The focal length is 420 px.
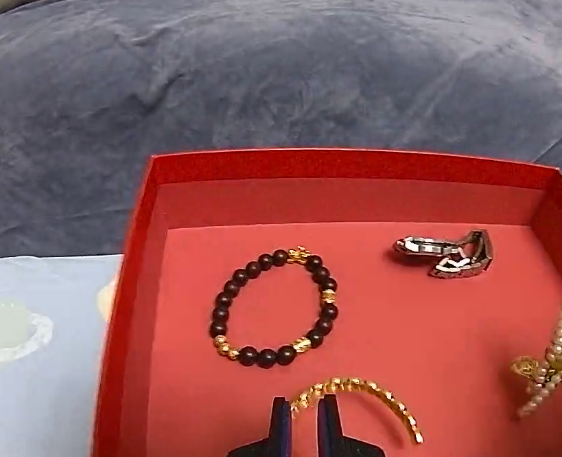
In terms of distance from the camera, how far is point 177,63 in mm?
560

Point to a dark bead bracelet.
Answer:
(220, 314)

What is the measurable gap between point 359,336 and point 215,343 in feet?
0.216

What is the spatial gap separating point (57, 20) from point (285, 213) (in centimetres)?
64.5

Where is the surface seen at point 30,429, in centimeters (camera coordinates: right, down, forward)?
(-11.0, 8.0, 14.5)

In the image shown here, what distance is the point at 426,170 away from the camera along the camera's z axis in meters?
0.224

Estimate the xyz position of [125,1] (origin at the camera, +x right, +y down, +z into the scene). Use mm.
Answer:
(-285, -433, 674)

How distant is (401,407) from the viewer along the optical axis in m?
0.157

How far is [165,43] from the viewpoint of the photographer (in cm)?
56.0

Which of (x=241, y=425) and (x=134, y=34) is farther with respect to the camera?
(x=134, y=34)

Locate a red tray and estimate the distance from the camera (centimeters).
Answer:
(348, 163), 21.9 centimeters

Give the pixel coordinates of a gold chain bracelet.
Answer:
(389, 402)

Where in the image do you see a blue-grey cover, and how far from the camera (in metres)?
(300,16), 0.578 metres

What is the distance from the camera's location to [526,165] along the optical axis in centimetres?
22.4

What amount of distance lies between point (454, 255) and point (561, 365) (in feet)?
0.271

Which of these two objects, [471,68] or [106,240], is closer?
[471,68]

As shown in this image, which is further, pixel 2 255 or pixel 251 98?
pixel 2 255

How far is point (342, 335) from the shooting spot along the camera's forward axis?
18.8 centimetres

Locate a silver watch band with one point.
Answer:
(449, 251)

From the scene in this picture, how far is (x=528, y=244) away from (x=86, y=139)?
59.9cm

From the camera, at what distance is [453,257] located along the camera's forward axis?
215mm

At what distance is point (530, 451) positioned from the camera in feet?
0.469
